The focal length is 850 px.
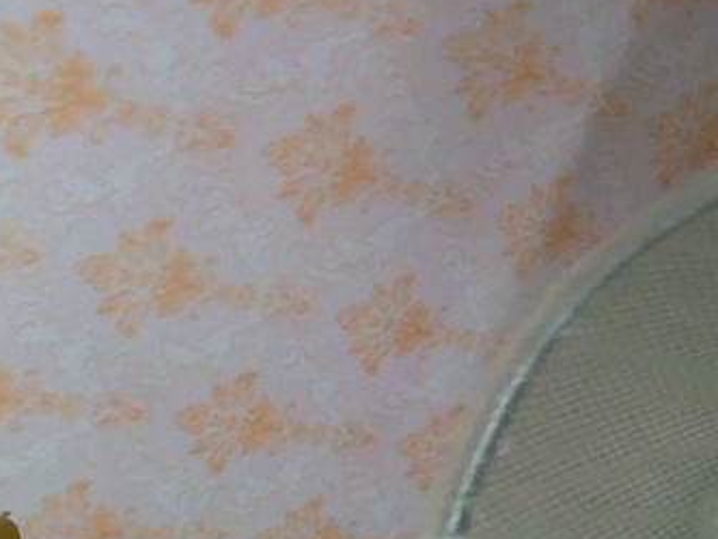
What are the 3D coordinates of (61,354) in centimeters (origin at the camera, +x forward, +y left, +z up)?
(39.3, 13.1, -3.8)

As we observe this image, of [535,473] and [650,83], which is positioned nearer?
[535,473]

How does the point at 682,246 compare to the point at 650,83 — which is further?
the point at 650,83

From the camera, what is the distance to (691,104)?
0.43 metres

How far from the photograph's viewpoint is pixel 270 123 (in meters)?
0.37

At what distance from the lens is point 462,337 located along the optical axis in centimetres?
45.2

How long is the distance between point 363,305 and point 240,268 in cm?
6.6

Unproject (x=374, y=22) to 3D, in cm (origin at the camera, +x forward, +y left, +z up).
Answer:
(36.3, -0.7, 10.7)

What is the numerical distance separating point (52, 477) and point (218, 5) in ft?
0.77

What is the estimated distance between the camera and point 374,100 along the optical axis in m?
0.38

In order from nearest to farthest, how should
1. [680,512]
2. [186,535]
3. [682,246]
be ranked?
[682,246]
[680,512]
[186,535]

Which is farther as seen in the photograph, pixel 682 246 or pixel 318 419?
pixel 318 419

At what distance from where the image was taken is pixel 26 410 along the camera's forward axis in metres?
0.40

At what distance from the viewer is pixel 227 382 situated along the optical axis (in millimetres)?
424

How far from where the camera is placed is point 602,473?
238mm

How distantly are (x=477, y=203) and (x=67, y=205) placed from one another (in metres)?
0.19

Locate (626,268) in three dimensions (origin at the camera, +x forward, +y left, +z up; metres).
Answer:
(0.198, -0.065, 0.000)

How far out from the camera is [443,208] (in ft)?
1.36

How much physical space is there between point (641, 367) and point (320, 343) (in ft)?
0.75

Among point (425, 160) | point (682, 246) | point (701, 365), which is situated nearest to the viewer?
point (682, 246)

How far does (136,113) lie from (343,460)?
0.22 m

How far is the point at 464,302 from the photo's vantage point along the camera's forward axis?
1.452 ft

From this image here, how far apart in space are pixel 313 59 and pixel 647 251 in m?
0.21
